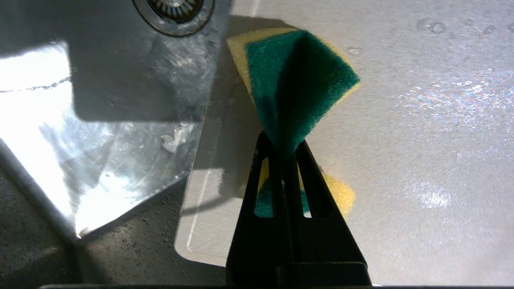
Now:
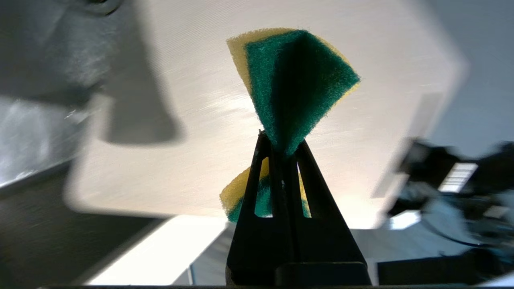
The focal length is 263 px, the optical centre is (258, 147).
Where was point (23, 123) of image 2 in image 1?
[121, 159]
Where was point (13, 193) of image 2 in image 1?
[118, 226]
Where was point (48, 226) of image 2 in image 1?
[149, 277]
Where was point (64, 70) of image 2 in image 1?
[156, 96]
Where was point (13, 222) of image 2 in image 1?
[119, 266]
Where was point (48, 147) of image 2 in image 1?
[145, 177]
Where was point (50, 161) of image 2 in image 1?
[147, 191]
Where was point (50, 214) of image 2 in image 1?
[150, 260]
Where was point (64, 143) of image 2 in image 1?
[159, 171]
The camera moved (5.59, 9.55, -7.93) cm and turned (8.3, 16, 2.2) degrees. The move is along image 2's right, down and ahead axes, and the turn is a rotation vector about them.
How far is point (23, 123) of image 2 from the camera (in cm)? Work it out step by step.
Same point in image 1: (121, 159)
Lens distortion: small
Without the rotation = (121, 159) rotated by (-8.3, -16, -2.2) degrees = (5, 213)
Parallax in y = 213 − 123 = 90 px
Pixels from centre = 213 − 147 = 66 px
Depth = (focal length × move down − pixels from centre × move ahead) ÷ parallax = (263 × 9.55 − 66 × (-7.93)) ÷ 90 = (2511.65 − (-523.38)) ÷ 90 = 3035.03 ÷ 90 = 33.7 cm
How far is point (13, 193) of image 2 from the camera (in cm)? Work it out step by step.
Same point in image 1: (118, 226)
Lens distortion: small
Without the rotation = (118, 226) rotated by (-8.3, -16, -2.2) degrees = (-6, 304)
Parallax in y = 304 − 193 = 111 px
Pixels from centre = 304 − 147 = 157 px
Depth = (focal length × move down − pixels from centre × move ahead) ÷ parallax = (263 × 9.55 − 157 × (-7.93)) ÷ 111 = (2511.65 − (-1245.01)) ÷ 111 = 3756.66 ÷ 111 = 33.8 cm
